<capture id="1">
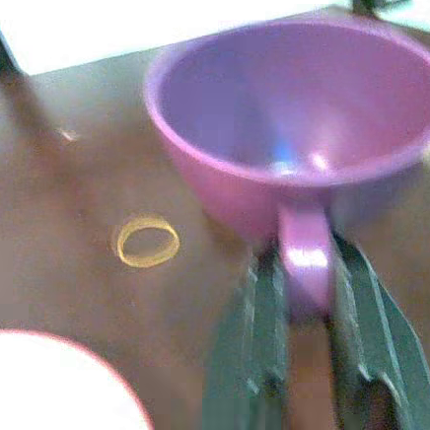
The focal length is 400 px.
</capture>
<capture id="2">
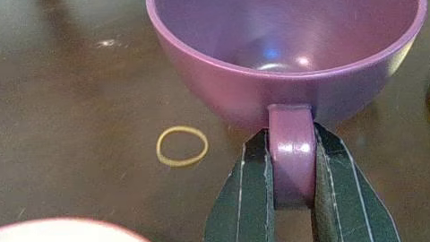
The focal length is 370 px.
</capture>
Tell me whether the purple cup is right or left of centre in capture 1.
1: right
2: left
1
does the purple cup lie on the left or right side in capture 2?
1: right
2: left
1
